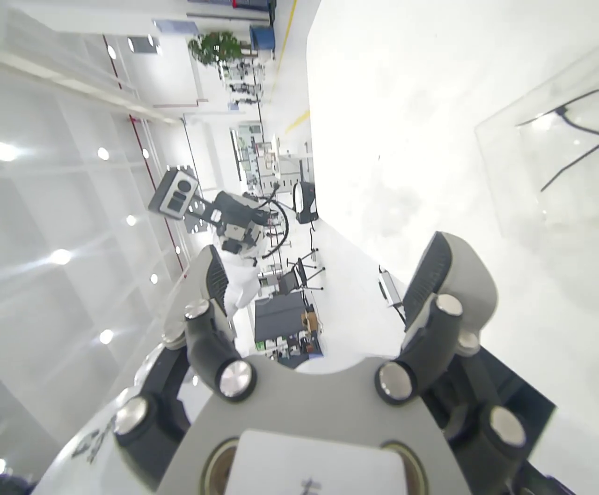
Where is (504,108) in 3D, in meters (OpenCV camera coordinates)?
(0.161, -0.105, 0.180)

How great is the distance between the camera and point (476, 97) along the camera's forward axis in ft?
0.657

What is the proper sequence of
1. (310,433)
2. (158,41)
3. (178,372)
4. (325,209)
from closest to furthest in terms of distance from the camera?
(310,433) → (178,372) → (325,209) → (158,41)

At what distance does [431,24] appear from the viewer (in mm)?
236

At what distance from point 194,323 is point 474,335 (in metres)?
0.100

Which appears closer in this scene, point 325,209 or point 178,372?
point 178,372

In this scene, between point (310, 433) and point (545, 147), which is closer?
point (310, 433)

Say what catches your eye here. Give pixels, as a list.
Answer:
- small clear box (537, 153)

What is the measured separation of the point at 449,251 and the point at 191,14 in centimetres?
561.4

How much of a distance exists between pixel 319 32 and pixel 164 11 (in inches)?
197.57

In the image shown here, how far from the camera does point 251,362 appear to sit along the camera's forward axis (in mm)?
63

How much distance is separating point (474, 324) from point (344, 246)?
8.405 ft

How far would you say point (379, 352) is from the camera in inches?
79.63

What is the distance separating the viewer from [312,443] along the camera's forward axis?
4.7 centimetres

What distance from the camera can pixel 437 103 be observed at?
0.797 ft

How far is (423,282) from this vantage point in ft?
0.283

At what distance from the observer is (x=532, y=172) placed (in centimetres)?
16.7

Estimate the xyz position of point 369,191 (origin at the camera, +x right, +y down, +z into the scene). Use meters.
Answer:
(0.106, -0.080, 0.424)
